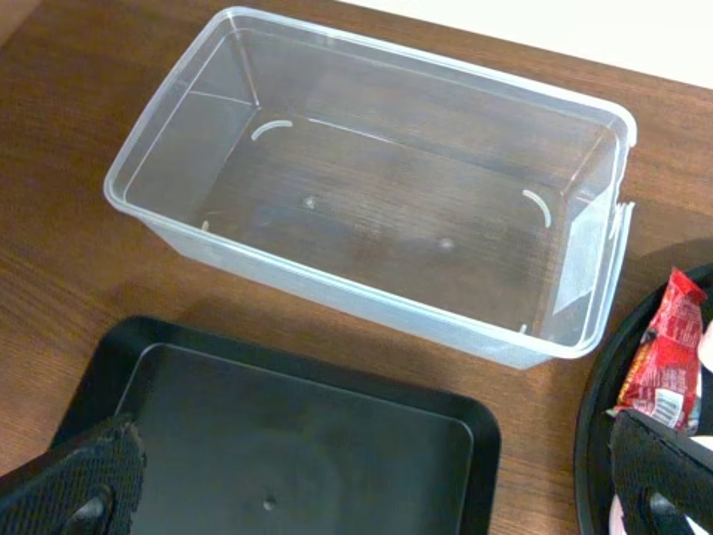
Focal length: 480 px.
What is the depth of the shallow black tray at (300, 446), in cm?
30.6
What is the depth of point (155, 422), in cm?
33.5
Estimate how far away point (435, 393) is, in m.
0.32
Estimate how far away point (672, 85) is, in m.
0.47
